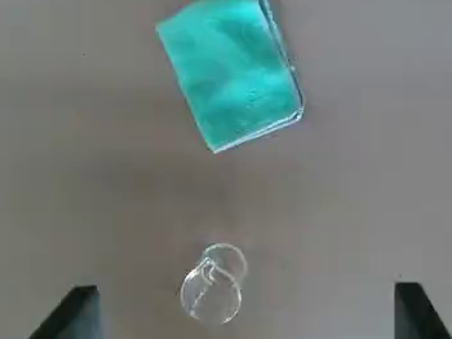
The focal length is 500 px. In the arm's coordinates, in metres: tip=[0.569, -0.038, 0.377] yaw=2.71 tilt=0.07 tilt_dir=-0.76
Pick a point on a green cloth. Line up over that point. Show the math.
Green cloth: at (224, 47)
Spot straight below the gripper: (295, 128)
Offset right in the picture: about -0.071 m
Offset up in the picture: about 0.086 m
Picture right, in the arm's axes = (cos(yaw), sin(yaw)) = (cos(2.71), sin(2.71)) = (-0.908, 0.418)
Picture up, in the arm's axes = (-sin(yaw), cos(yaw)) = (-0.418, -0.908)
Move = offset right * picture right + offset up * picture up = -0.071 * (-0.908, 0.418) + 0.086 * (-0.418, -0.908) = (0.029, -0.108) m
Target = tip + move = (0.569, -0.038) + (0.029, -0.108) = (0.598, -0.146) m
Length of the move = sqrt(0.029^2 + (-0.108)^2) = 0.112 m
Lined up before moving (within 0.02 m)? 0.112 >= 0.02, so no
